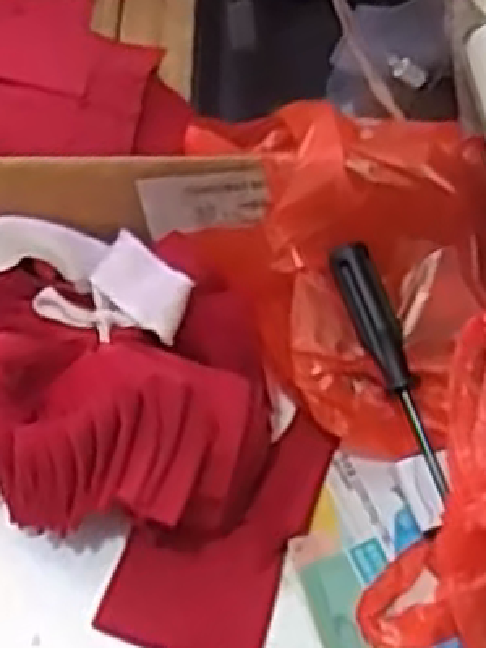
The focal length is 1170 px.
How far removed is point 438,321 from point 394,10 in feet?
0.841

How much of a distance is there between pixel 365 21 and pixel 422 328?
0.259m

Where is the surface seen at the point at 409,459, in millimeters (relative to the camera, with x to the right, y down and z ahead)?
(89, 72, 629)

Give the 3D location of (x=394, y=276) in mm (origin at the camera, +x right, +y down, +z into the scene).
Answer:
(87, -28, 665)

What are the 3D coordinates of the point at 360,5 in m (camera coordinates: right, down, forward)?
(0.082, -0.222, 0.797)

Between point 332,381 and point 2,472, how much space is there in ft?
0.589

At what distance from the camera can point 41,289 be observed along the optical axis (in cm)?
63.8

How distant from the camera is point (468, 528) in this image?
0.513 meters

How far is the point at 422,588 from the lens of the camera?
0.609 meters

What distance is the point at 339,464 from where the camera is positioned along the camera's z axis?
2.142ft

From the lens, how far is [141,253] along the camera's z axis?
625 millimetres

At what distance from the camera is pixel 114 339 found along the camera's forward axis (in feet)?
2.054

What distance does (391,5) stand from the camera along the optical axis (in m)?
0.794

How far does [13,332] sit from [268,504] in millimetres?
165

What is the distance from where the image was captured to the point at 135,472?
587mm

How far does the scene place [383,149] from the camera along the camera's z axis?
25.06 inches
